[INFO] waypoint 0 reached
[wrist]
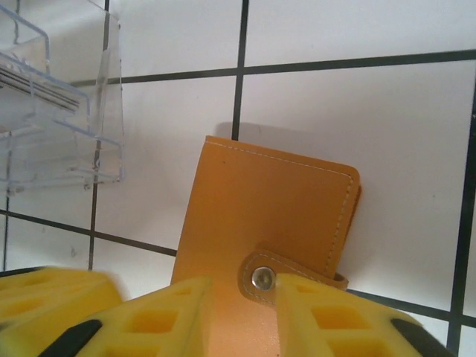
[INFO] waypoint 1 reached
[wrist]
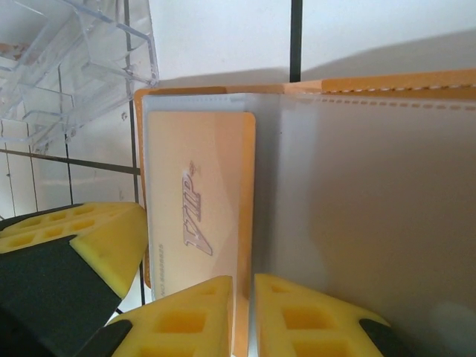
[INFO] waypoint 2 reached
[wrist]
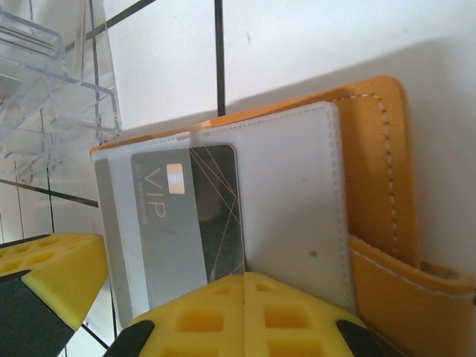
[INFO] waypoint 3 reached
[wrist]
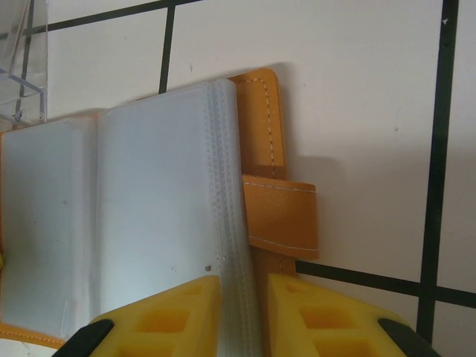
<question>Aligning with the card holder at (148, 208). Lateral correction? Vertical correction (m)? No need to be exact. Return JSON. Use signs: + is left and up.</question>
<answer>{"left_m": 0.03, "up_m": 0.02}</answer>
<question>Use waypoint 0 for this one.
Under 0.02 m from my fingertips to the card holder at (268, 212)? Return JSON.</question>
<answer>{"answer": false}</answer>
